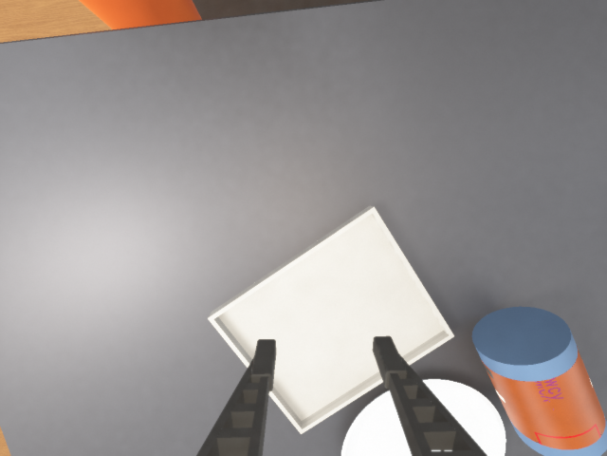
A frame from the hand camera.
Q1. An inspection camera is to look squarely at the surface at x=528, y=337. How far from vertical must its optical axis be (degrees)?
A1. 90 degrees

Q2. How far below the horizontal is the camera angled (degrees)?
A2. 80 degrees

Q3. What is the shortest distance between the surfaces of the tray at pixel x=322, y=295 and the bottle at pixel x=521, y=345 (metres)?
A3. 0.014 metres

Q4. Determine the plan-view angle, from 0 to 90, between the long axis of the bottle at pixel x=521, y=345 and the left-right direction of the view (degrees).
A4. 61 degrees

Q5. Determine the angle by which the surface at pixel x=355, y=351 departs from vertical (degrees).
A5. 90 degrees

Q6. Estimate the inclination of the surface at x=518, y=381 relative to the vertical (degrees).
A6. 42 degrees

